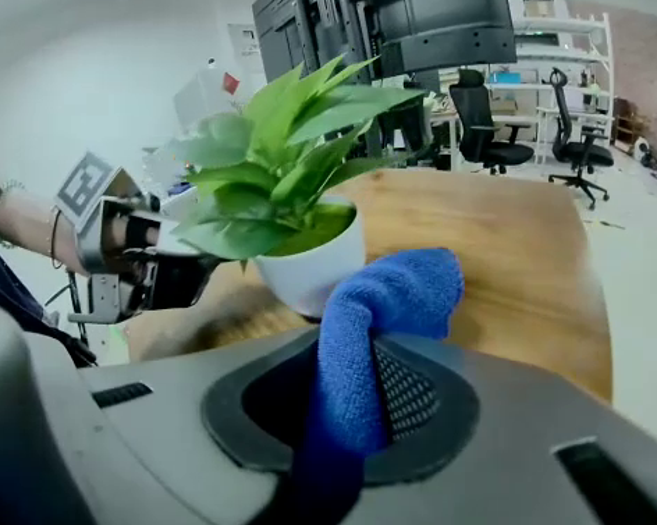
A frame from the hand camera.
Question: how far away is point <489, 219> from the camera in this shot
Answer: 23.1cm

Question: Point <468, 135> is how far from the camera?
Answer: 126.7cm

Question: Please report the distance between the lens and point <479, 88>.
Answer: 111.1cm

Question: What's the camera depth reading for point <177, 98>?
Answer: 126.2cm

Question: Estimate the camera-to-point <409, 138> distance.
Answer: 144.0cm

